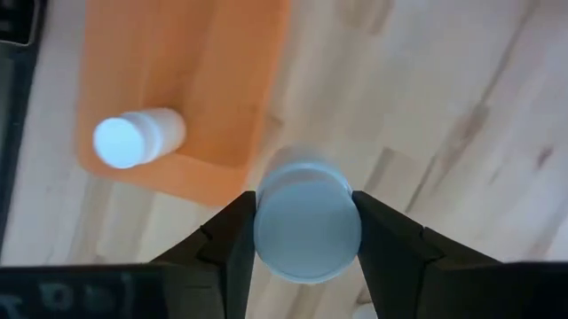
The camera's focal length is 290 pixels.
Weighing the surface at [443, 255] against the surface at [365, 134] for camera distance, the nearer is the surface at [443, 255].
Seen from the camera, the surface at [384, 25] lies at a depth of 24.0 cm.
Between the surface at [319, 238] and the surface at [554, 215], the nearer to the camera turns out to be the surface at [319, 238].
From the viewpoint of this photo, the surface at [429, 36] is 23.9 cm away.
